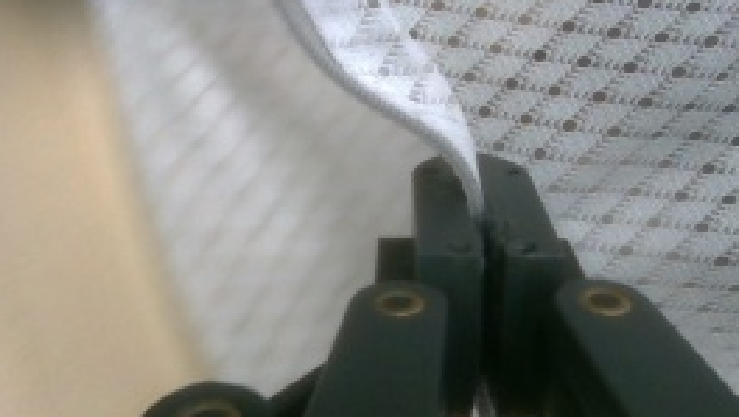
Operator: In terms of depth, which comes first from the camera: the surface at (631, 250) or the surface at (463, 211)?
Robot: the surface at (463, 211)
Operator: Need the farther of the surface at (491, 284) and the surface at (670, 155) from the camera.
Robot: the surface at (670, 155)
Operator: Find the distance between the surface at (729, 289) and the camera. Spell it out.
Robot: six inches
